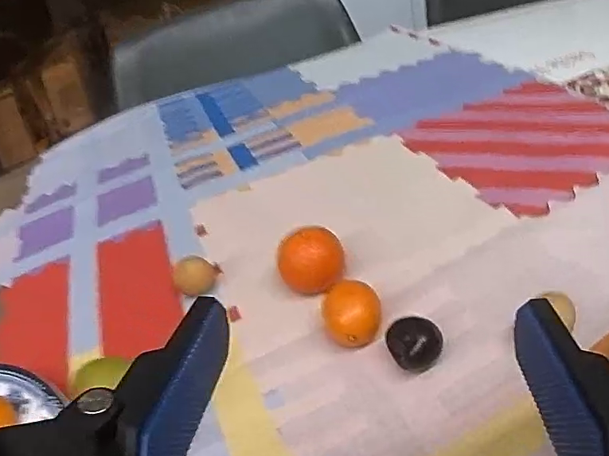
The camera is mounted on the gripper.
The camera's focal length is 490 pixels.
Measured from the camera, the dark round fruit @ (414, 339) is 21.7 cm away.
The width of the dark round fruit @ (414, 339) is 2.5 cm.
